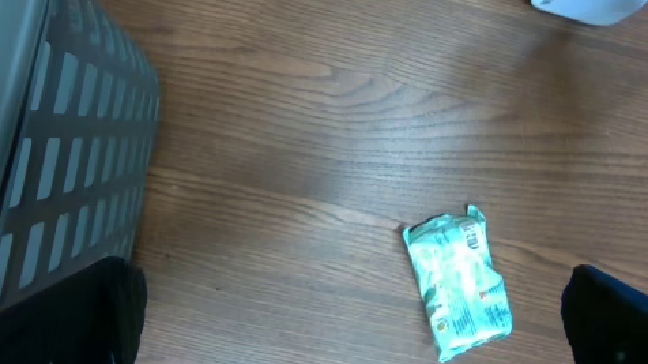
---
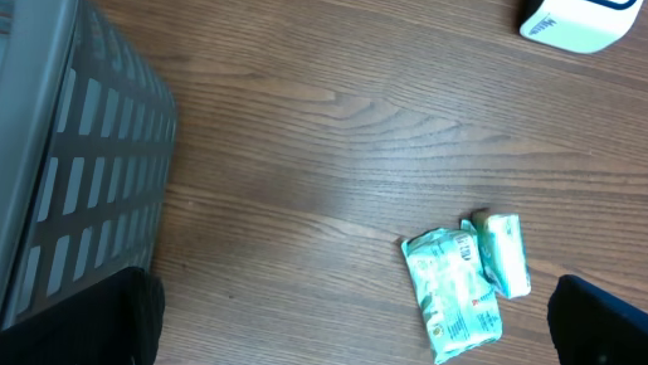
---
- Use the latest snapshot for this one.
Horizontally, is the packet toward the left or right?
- right
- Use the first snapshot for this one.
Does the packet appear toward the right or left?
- right
